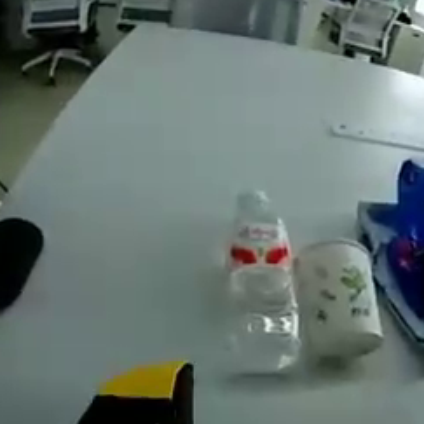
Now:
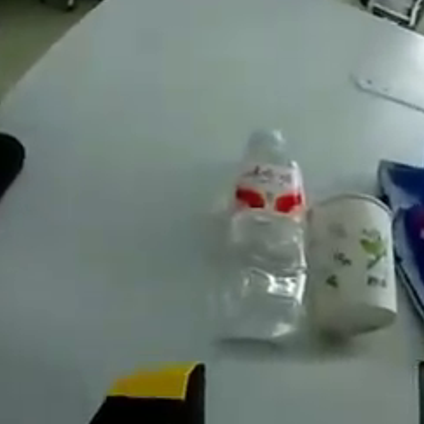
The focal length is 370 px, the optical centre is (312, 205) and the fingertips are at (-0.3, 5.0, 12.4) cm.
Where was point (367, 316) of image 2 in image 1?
[357, 342]
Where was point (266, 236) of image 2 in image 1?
[260, 285]
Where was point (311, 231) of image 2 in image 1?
[299, 276]
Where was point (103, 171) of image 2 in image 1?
[114, 244]
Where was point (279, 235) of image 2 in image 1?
[272, 283]
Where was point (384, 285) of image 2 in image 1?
[367, 313]
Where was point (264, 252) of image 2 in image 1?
[260, 298]
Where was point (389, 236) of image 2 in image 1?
[369, 270]
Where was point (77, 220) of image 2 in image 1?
[97, 289]
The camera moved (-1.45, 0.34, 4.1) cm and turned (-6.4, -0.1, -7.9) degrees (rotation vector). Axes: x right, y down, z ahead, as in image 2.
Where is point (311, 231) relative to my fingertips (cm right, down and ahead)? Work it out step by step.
Same point in image 1: (299, 276)
Lens distortion: small
Corrected for the turn = (299, 276) rotated by (6.4, 0.1, 7.9) degrees = (293, 232)
Disparity in x = 293 - 311 = -18 px
Pixels from centre = 293 - 312 = -19 px
Depth = (focal length * move right - pixels from centre * move ahead) / disparity = (370 * (-1.45) - (-19) * 4.1) / (-18) = (-536.5 - (-77.9)) / (-18) = -458.6 / (-18) = 25.5 cm
Right of the camera = (x - centre x) * depth / focal length = (311 - 312) * 25.5 / 370 = -0.1 cm
Down from the camera = (y - centre y) * depth / focal length = (231 - 205) * 25.5 / 370 = 1.8 cm
Offset = (right, down, depth) - fingertips = (-0.1, 1.8, 25.5) - (-0.3, 5.0, 12.4) = (0.2, -3.2, 13.1) cm
If I closed now, would that point be between the fingertips? no
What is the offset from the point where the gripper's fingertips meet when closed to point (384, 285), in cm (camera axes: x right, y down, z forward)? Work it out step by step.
Same point in image 1: (367, 313)
Lens distortion: small
Corrected for the turn = (367, 313) rotated by (6.4, 0.1, 7.9) degrees = (354, 276)
Disparity in x = 354 - 384 = -30 px
Pixels from centre = 354 - 312 = 42 px
Depth = (focal length * move right - pixels from centre * move ahead) / disparity = (370 * (-1.45) - 42 * 4.1) / (-30) = (-536.5 - 172.2) / (-30) = -708.7 / (-30) = 23.6 cm
Right of the camera: about 4.8 cm
Down from the camera: about 5.3 cm
Offset = (right, down, depth) - fingertips = (4.8, 5.3, 23.6) - (-0.3, 5.0, 12.4) = (5.1, 0.3, 11.2) cm
If I closed now, would that point be between the fingertips? no
